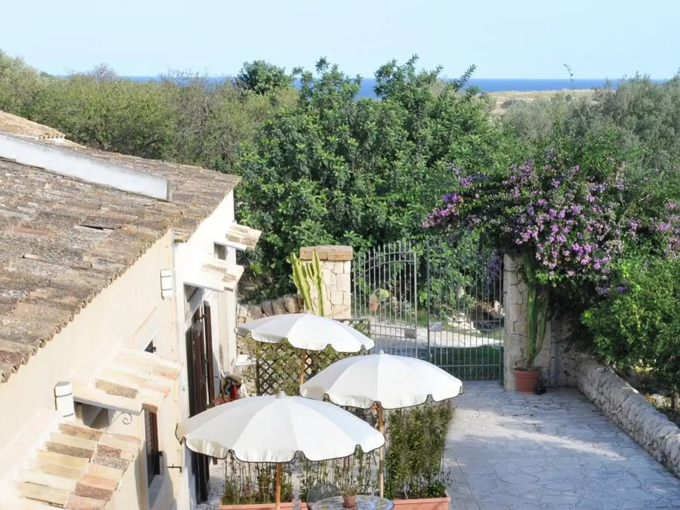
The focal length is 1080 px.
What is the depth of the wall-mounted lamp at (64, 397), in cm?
662.5
